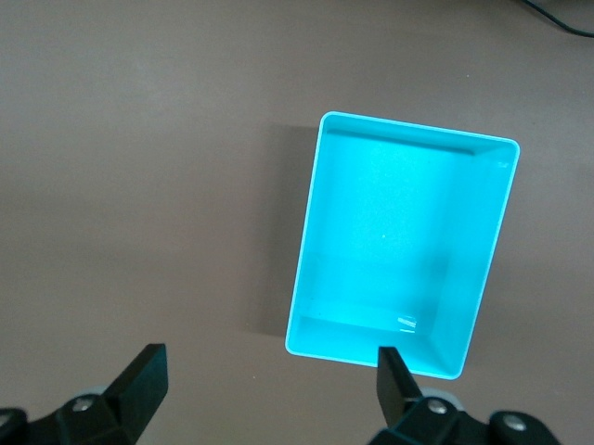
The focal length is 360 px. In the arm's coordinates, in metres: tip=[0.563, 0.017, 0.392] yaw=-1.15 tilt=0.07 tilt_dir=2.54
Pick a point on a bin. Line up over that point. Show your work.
Bin: pixel (399, 245)
Spot straight below the gripper: (301, 236)
Offset right in the image ≈ 0.146 m
Offset up in the image ≈ -0.034 m
Image right, in the arm's axes = (cos(yaw), sin(yaw)) = (cos(-1.15), sin(-1.15)) = (0.408, -0.913)
Image up, in the arm's axes = (-sin(yaw), cos(yaw)) = (0.913, 0.408)
Move = offset right × image right + offset up × image up = 0.146 × (0.408, -0.913) + (-0.034) × (0.913, 0.408) = (0.029, -0.147) m
Target = tip + move = (0.563, 0.017) + (0.029, -0.147) = (0.592, -0.130) m
Length of the move = √(0.029² + (-0.147)²) = 0.150 m
Lined up before moving (within 0.02 m)? 0.150 ≥ 0.02, so no
